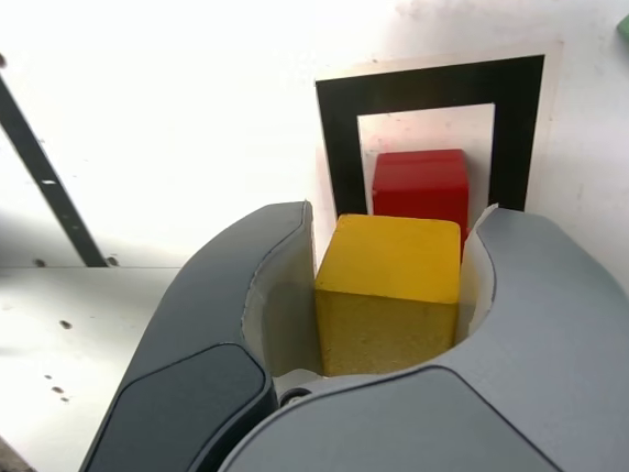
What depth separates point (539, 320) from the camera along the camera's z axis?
68 mm

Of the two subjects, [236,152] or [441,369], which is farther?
[236,152]

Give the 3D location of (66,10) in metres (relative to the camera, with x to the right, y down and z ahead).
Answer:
(-0.118, -0.107, 0.204)

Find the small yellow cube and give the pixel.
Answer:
[390,273]

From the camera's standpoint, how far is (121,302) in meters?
0.322

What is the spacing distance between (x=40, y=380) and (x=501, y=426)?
1.594 feet

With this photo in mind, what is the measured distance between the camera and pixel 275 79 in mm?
204

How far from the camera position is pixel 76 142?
0.246 m

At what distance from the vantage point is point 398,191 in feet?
0.594

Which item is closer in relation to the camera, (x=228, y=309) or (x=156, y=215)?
(x=228, y=309)

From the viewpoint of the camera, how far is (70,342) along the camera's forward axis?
14.54 inches

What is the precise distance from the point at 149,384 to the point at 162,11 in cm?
18.4

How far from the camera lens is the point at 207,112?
22.0 cm

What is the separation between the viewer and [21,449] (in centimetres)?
53.8

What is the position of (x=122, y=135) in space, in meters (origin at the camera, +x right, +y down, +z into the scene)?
(-0.106, -0.055, 0.237)

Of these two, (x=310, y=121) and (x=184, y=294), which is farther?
(x=310, y=121)

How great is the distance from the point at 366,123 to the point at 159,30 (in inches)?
4.18

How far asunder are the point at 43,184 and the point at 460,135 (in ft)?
0.818
